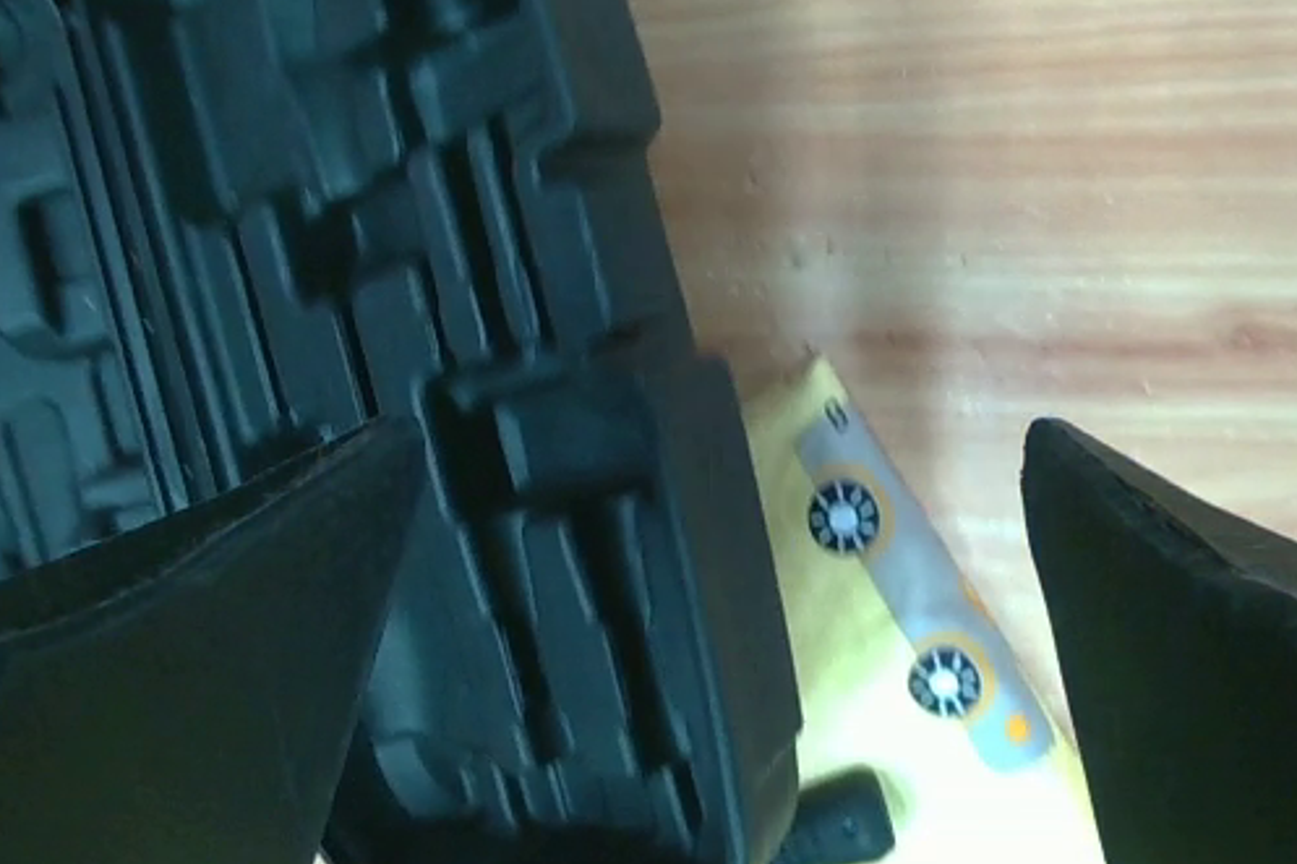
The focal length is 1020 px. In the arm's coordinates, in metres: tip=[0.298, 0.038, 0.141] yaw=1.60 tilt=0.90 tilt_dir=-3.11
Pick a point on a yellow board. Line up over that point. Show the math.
Yellow board: at (969, 813)
Spot straight below the gripper: (727, 425)
Error right in the image: about 0.059 m
Error up in the image: about -0.107 m
Image right, in the arm's axes = (cos(yaw), sin(yaw)) = (cos(1.60), sin(1.60)) = (-0.029, 1.000)
Image up, in the arm's axes = (-sin(yaw), cos(yaw)) = (-1.000, -0.029)
Move = error right * image right + error up * image up = 0.059 * (-0.029, 1.000) + (-0.107) * (-1.000, -0.029) = (0.105, 0.062) m
Goal = tip + move = (0.298, 0.038) + (0.105, 0.062) = (0.403, 0.100) m
Distance to move = sqrt(0.105^2 + 0.062^2) = 0.122 m
Lined up before the move (within 0.02 m)? 0.122 >= 0.02, so no
